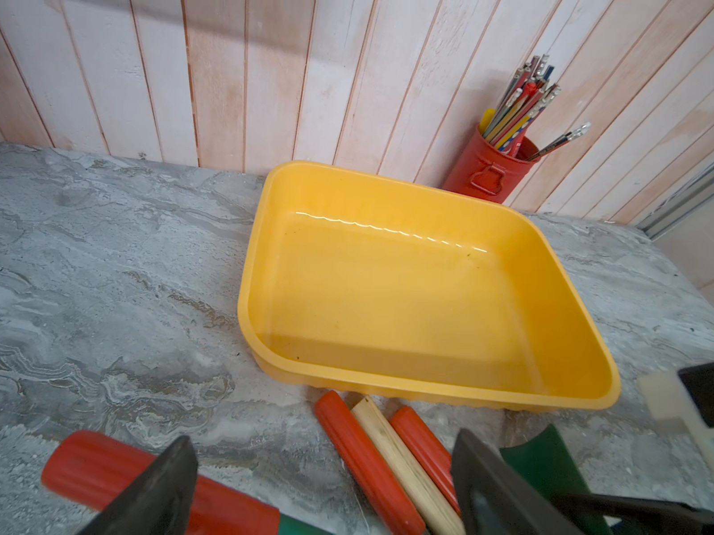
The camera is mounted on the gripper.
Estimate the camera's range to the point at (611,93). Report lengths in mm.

469 millimeters

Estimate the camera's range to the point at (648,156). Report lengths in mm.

569 millimeters

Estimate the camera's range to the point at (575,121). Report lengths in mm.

492 millimeters

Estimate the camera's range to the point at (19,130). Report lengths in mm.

341 millimeters

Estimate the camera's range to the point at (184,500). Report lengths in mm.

79 millimeters

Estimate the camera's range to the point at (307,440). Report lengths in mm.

247 millimeters

